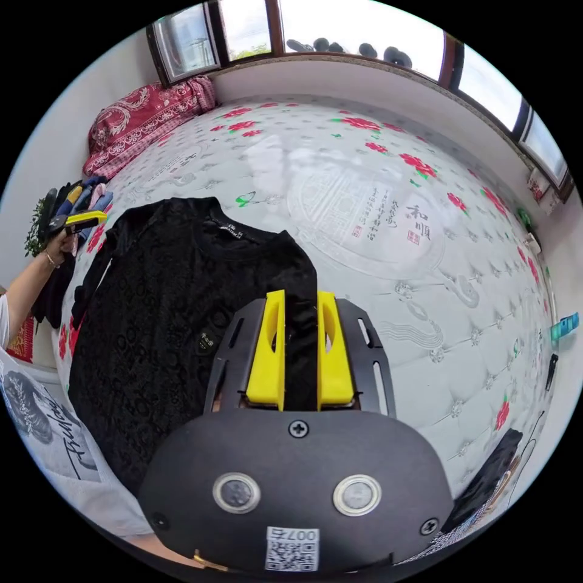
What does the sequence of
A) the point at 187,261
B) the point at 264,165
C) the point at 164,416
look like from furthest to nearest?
the point at 264,165 → the point at 187,261 → the point at 164,416

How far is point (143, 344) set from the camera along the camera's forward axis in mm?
200

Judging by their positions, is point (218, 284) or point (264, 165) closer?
point (218, 284)

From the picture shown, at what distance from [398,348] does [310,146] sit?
0.507 m

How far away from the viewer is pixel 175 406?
170mm

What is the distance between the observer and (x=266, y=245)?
0.769 ft

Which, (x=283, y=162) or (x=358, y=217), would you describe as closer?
(x=358, y=217)

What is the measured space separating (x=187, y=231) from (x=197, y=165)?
0.294 meters

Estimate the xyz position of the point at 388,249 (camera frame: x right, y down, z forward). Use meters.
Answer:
(0.150, -0.076, 0.238)

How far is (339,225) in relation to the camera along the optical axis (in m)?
0.255

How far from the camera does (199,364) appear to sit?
0.627 ft

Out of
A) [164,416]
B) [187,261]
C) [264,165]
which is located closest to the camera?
[164,416]

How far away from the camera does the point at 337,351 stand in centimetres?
7.6

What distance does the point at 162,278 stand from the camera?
9.17 inches

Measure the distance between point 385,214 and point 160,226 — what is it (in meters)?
0.438

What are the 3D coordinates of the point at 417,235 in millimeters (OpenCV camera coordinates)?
(222, -112, 247)

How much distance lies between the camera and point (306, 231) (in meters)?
0.252

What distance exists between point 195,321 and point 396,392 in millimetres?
276

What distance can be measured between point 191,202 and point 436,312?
0.481 m

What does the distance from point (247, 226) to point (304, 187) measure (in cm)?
13.7

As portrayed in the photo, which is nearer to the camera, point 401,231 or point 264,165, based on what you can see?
point 401,231

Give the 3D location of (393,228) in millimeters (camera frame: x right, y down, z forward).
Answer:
(171, -119, 252)

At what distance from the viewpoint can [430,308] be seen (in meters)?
0.205
